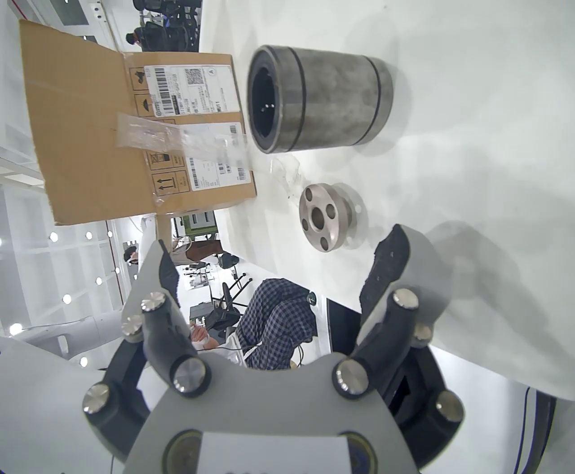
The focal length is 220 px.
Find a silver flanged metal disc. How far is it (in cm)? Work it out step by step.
Position in the image: (324, 212)
Edge pixels: (325, 184), (325, 252)
Span in the image = 252 - 184 = 68 px
Real span ≈ 5.3 cm
Depth = focal length × real span / span in the image = 220 × 5.3 / 68 = 17.1 cm
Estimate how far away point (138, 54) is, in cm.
28.6
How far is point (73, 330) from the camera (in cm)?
55.8
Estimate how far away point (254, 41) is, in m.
0.25
